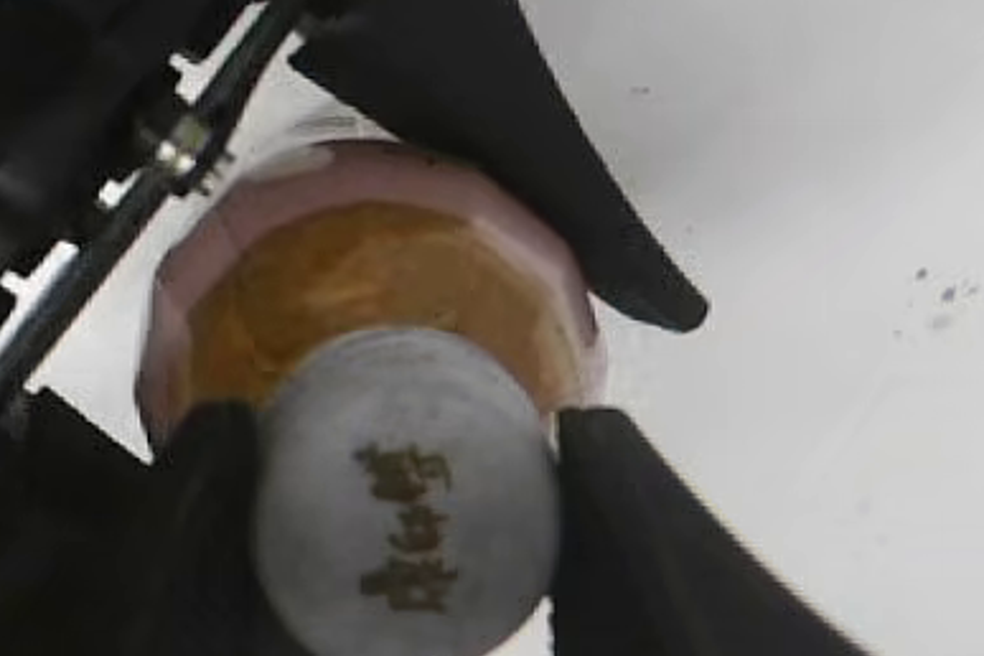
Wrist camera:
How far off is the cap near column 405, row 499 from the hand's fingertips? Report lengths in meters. Distance is 0.015 meters.
